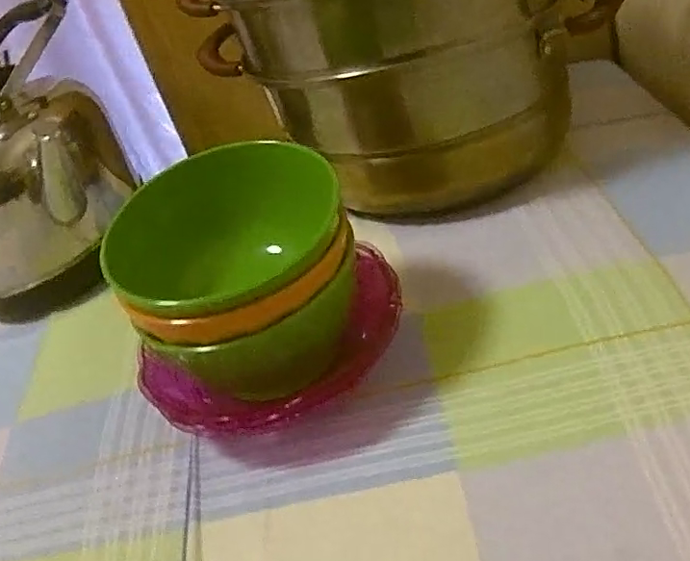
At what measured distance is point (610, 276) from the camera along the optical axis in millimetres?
483

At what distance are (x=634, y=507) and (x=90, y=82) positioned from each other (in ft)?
5.182

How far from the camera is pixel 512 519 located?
35.6 cm

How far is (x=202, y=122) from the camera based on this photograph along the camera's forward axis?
0.798 meters

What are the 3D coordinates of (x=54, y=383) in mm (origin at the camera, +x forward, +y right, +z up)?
(589, -253, -81)

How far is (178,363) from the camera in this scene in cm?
42.2

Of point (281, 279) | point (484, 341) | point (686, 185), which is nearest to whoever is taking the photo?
point (281, 279)

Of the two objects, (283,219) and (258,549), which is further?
(283,219)

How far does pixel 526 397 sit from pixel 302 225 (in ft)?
0.585

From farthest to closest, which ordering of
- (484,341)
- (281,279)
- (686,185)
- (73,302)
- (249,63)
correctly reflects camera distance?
(73,302), (249,63), (686,185), (484,341), (281,279)

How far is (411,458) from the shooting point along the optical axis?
41.1cm

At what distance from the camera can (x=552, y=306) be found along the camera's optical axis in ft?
1.563

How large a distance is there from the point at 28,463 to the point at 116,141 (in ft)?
1.112

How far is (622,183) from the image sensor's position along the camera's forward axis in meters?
0.572

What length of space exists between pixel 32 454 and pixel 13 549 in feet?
0.304

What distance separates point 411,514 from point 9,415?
0.384 metres

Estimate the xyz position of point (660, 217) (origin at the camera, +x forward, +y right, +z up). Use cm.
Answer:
(52.1, 24.1, 5.6)

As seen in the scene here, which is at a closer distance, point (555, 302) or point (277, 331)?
point (277, 331)

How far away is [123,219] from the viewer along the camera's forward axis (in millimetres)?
448

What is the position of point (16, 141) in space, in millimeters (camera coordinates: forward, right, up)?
(607, -297, 137)

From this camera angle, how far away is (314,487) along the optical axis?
0.415 meters

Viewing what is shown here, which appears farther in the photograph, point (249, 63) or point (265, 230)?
point (249, 63)

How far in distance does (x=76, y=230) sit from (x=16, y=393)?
0.529ft
